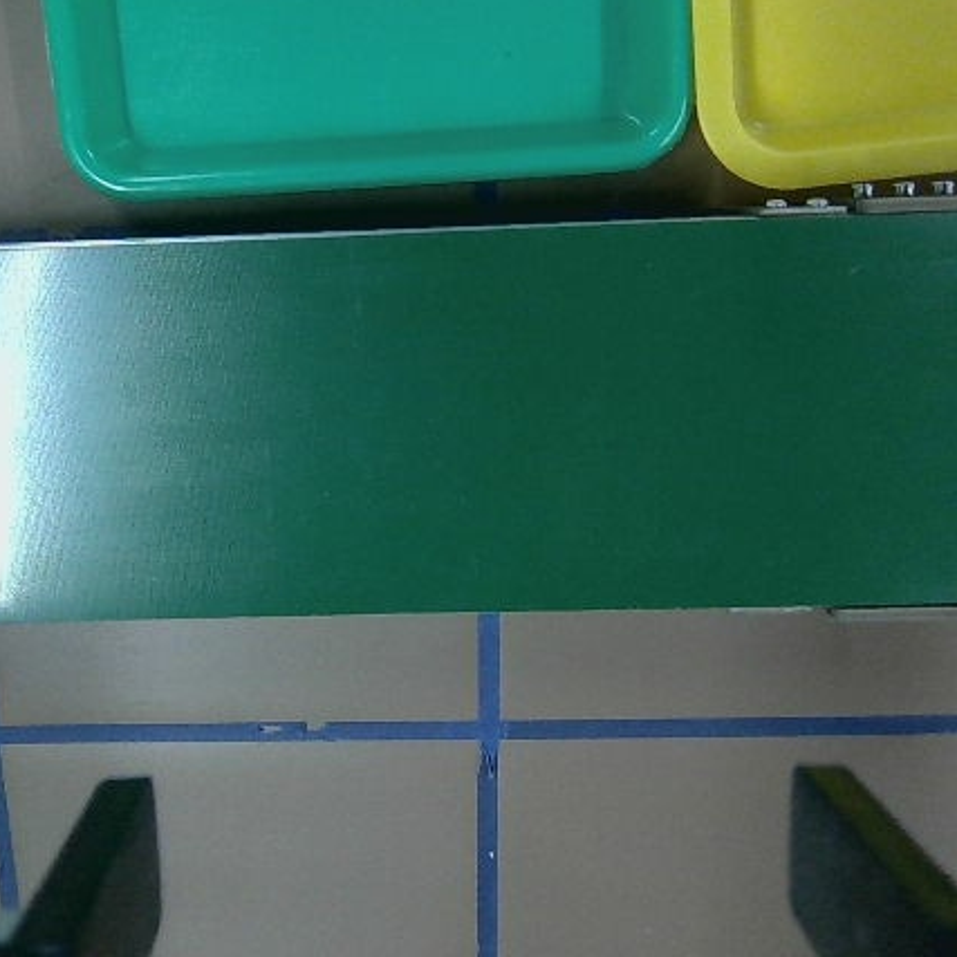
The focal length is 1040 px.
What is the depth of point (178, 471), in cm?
40.4
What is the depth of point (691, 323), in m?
0.382
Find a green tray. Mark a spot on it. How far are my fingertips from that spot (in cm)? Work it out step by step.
Where the fingertips would meet: pixel (466, 794), depth ≈ 16.0 cm
Green tray: pixel (287, 36), depth ≈ 42.7 cm
Ahead = object depth - fingertip depth = 42.7 - 16.0 = 26.7 cm
Right of the fingertips ≈ -5.4 cm
Down from the fingertips ≈ -21.4 cm
Straight-line distance = √(ahead² + right² + down²) = √(26.7² + (-5.4)² + (-21.4)²) = 34.6 cm
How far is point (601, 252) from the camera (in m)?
0.377
